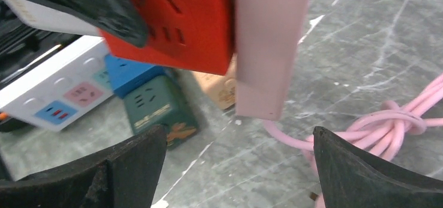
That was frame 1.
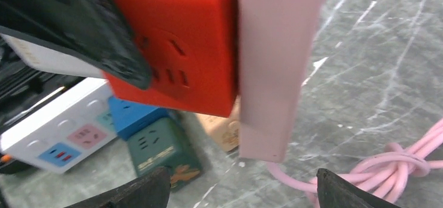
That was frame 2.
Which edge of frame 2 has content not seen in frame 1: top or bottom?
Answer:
Top.
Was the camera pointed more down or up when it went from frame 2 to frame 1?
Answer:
Down.
